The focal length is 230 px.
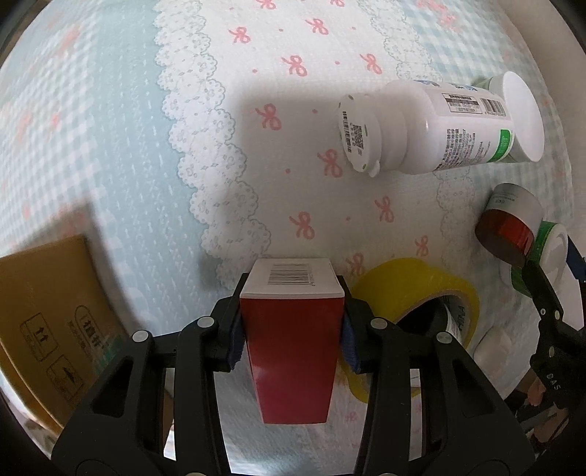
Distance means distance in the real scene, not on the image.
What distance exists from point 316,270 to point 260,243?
0.034 m

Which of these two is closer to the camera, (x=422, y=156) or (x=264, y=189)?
(x=422, y=156)

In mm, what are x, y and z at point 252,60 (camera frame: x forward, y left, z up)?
(106, 24, 98)

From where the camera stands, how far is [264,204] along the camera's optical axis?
0.119 meters

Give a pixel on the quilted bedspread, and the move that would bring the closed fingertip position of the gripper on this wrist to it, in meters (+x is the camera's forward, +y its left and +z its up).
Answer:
[110,127], offset (-0.027, 0.122, 0.100)

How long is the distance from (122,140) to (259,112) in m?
0.091

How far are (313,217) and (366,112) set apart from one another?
0.198 feet

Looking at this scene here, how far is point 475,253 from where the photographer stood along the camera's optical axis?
13.4 centimetres

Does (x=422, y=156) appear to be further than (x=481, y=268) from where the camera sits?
No

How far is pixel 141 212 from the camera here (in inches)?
4.51

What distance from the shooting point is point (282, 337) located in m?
0.090

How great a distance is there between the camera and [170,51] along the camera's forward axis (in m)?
0.100

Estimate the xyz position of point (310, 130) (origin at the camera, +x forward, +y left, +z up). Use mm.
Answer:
(115, -9, 51)

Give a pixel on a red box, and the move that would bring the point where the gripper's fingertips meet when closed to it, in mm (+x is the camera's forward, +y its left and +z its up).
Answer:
(294, 351), offset (-40, -1, -21)

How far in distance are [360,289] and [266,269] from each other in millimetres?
57

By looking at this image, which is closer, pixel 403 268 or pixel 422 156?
pixel 422 156

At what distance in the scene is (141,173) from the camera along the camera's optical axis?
111 mm

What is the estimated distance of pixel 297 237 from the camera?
0.122 meters

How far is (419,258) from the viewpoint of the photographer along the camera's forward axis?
130 millimetres
